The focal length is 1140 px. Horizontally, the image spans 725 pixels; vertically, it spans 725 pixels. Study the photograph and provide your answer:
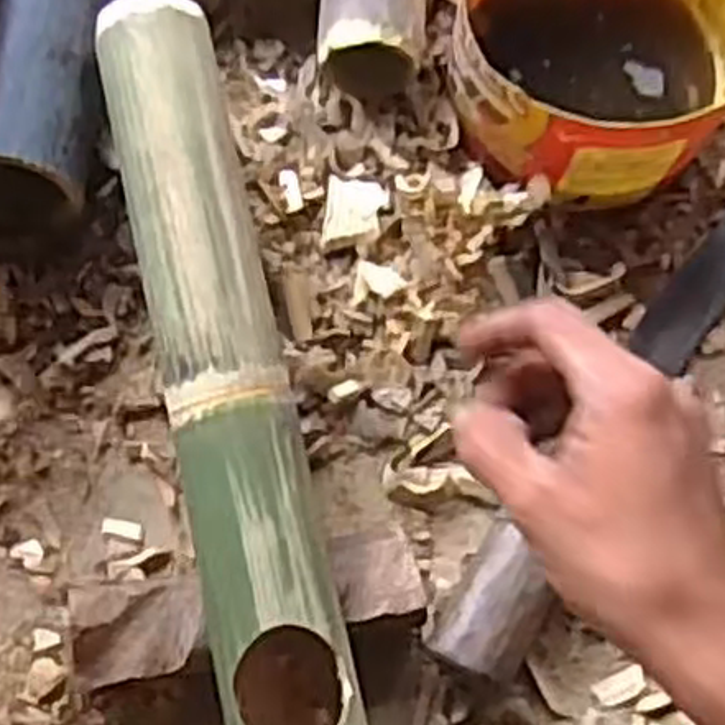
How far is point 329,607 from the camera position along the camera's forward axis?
50.1 cm

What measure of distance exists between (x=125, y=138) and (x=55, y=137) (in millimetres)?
39

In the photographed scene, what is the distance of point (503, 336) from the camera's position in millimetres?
396

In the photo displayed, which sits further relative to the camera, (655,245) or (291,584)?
(655,245)

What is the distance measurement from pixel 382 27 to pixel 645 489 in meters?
0.322

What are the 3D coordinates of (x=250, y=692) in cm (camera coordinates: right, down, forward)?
(-5.1, 14.7, 52.1)

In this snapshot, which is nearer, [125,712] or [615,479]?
[615,479]

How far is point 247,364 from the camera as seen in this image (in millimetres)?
514

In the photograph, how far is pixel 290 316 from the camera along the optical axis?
590 mm

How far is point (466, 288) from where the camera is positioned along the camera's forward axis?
1.935ft

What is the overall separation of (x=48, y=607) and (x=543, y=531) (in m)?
0.303

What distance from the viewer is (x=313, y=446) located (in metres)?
0.584

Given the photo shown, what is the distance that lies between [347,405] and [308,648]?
0.126m

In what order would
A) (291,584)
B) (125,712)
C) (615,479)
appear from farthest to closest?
(125,712), (291,584), (615,479)

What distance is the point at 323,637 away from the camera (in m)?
0.495

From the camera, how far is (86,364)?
1.916 feet

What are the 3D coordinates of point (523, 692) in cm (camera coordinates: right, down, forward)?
(7.5, 15.6, 56.5)

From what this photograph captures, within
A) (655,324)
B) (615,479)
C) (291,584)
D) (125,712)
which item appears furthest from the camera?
(655,324)

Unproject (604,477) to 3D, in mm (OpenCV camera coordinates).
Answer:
(71, 34, 349)

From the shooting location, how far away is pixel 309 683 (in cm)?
52.3

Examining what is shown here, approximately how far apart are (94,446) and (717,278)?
1.109ft

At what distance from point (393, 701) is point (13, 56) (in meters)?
0.361

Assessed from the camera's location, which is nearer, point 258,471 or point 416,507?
point 258,471
